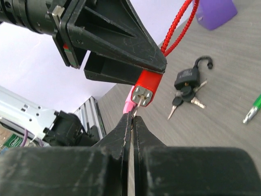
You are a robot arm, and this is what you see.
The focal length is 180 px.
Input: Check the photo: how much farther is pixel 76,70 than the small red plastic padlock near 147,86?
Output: 22.0 inches
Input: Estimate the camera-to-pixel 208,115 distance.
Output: 13.4 inches
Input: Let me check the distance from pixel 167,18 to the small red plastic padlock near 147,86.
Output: 26.5 inches
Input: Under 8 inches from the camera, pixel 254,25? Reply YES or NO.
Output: NO
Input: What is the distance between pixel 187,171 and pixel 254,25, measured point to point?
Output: 20.2 inches
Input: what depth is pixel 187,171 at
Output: 1.2 inches
